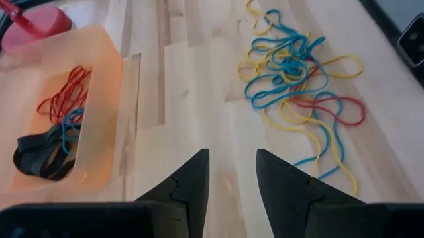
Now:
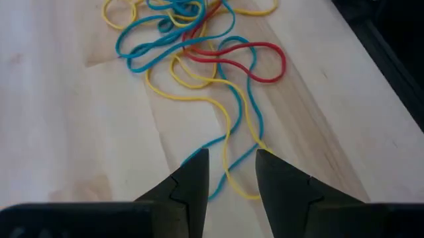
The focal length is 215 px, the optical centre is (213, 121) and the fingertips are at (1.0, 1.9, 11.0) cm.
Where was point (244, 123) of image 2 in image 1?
[330, 150]
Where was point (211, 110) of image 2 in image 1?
[306, 139]
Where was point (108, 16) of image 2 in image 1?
[240, 72]
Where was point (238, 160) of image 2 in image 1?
[323, 175]
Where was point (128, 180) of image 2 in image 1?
[247, 175]
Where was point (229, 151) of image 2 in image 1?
[318, 168]
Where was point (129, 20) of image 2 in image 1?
[254, 75]
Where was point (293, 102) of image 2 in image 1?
[369, 141]
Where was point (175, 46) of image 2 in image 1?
[285, 95]
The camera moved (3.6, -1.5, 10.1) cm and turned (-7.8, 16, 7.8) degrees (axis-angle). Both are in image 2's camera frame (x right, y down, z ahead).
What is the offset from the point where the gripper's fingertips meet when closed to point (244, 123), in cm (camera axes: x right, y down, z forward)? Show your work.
In image 1: (330, 150)
Lens distortion: small
Without the rotation = (330, 150) rotated by (7.8, -16, -7.8) degrees = (261, 108)
Shift in x = 261 - 244 = 17 px
Pixels from centre = 261 - 213 = 48 px
Depth = (focal length * move right - pixels from centre * move ahead) / shift = (215 * 3.6 - 48 * 10.1) / 17 = (774 - 484.8) / 17 = 289.2 / 17 = 17.0 cm
Right of the camera = (x - centre x) * depth / focal length = (244 - 213) * 17.0 / 215 = 2.5 cm
Down from the camera = (y - centre y) * depth / focal length = (123 - 121) * 17.0 / 215 = 0.2 cm
From the fingertips = (right, down, depth) - fingertips = (2.5, 0.2, 17.0) - (1.0, 1.9, 11.0) = (1.5, -1.7, 6.0) cm
Would the fingertips close on that exact spot? no
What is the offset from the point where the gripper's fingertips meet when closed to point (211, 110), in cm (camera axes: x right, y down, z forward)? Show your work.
In image 1: (306, 139)
Lens distortion: small
Without the rotation = (306, 139) rotated by (7.8, -16, -7.8) degrees = (241, 101)
Shift in x = 241 - 211 = 30 px
Pixels from centre = 241 - 213 = 28 px
Depth = (focal length * move right - pixels from centre * move ahead) / shift = (215 * 3.6 - 28 * 10.1) / 30 = (774 - 282.8) / 30 = 491.2 / 30 = 16.4 cm
Right of the camera = (x - centre x) * depth / focal length = (211 - 213) * 16.4 / 215 = -0.2 cm
Down from the camera = (y - centre y) * depth / focal length = (110 - 121) * 16.4 / 215 = -0.8 cm
From the fingertips = (right, down, depth) - fingertips = (-0.2, -0.8, 16.4) - (1.0, 1.9, 11.0) = (-1.2, -2.7, 5.4) cm
Would the fingertips close on that exact spot? no
